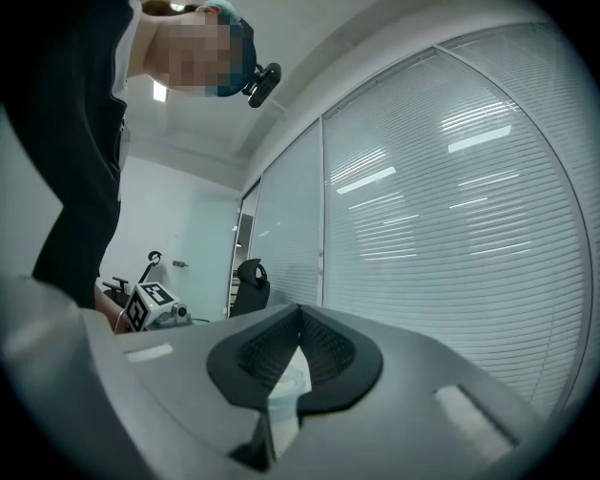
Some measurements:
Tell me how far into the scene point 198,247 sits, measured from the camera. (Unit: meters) approx. 1.995 m
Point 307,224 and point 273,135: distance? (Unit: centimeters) approx. 187.7 cm
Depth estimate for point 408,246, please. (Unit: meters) approx. 0.445 m
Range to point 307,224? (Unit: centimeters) approx. 89.4 cm
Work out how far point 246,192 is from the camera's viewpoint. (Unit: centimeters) approx. 228.6 cm
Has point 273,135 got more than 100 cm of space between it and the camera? yes
